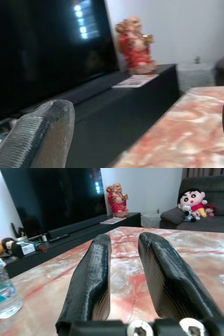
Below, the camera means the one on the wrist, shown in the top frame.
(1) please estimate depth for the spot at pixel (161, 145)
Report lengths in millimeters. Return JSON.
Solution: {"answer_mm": 475}
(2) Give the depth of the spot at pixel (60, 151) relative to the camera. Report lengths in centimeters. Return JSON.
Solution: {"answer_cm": 8.3}
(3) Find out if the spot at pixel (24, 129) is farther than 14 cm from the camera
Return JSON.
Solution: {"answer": false}
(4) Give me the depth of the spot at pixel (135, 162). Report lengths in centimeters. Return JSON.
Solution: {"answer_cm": 44.1}
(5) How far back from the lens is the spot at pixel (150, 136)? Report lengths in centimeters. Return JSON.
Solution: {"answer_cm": 52.4}
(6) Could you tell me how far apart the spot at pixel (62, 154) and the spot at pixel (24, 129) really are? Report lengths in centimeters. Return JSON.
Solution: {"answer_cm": 2.1}
